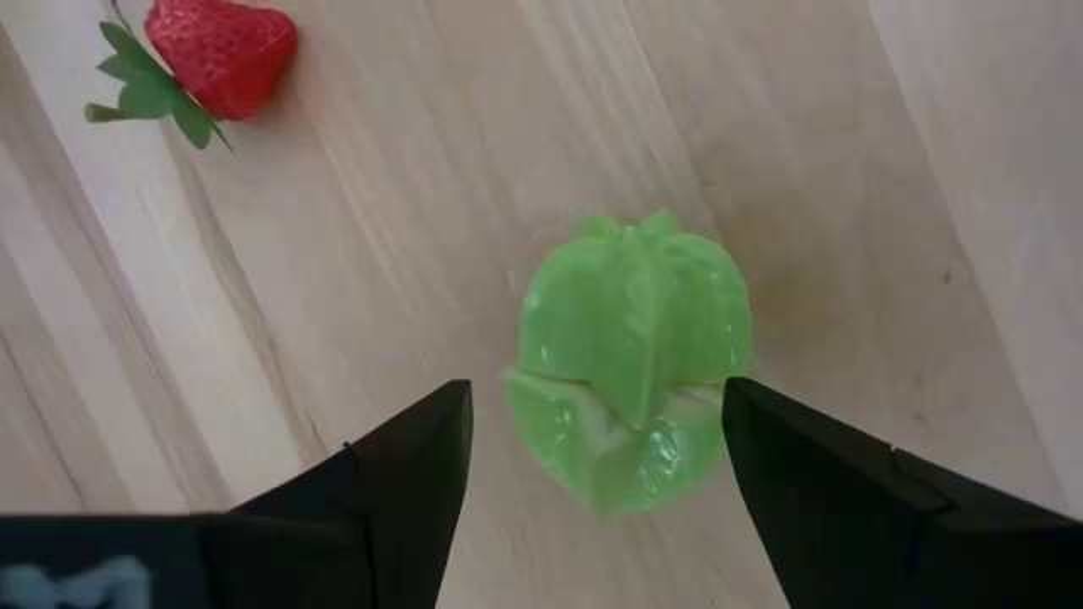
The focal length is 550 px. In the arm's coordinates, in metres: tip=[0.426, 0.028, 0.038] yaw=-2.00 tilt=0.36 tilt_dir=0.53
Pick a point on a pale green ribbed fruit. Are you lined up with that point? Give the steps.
Pale green ribbed fruit: pixel (630, 376)
Going straight down, the gripper lands at: (596, 400)
Offset right in the picture ≈ 0.007 m
Offset up in the picture ≈ 0.006 m
Picture right, in the arm's axes = (cos(yaw), sin(yaw)) = (cos(-2.00), sin(-2.00)) = (-0.416, -0.909)
Picture up, in the arm's axes = (-sin(yaw), cos(yaw)) = (0.909, -0.416)
Move = offset right × picture right + offset up × picture up = 0.007 × (-0.416, -0.909) + 0.006 × (0.909, -0.416) = (0.003, -0.009) m
Target = tip + move = (0.426, 0.028) + (0.003, -0.009) = (0.429, 0.019) m
Length of the move = √(0.003² + (-0.009)²) = 0.009 m
Lined up (within 0.02 m)? 0.009 < 0.02, so yes
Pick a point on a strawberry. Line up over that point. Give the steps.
Strawberry: pixel (217, 56)
Going straight down, the gripper lands at: (596, 400)
Offset right in the picture ≈ -0.103 m
Offset up in the picture ≈ 0.077 m
Picture right, in the arm's axes = (cos(yaw), sin(yaw)) = (cos(-2.00), sin(-2.00)) = (-0.416, -0.909)
Picture up, in the arm's axes = (-sin(yaw), cos(yaw)) = (0.909, -0.416)
Move = offset right × picture right + offset up × picture up = -0.103 × (-0.416, -0.909) + 0.077 × (0.909, -0.416) = (0.113, 0.062) m
Target = tip + move = (0.426, 0.028) + (0.113, 0.062) = (0.539, 0.090) m
Length of the move = √(0.113² + 0.062²) = 0.129 m
Lined up already (within 0.02 m)? 0.129 ≥ 0.02, so no
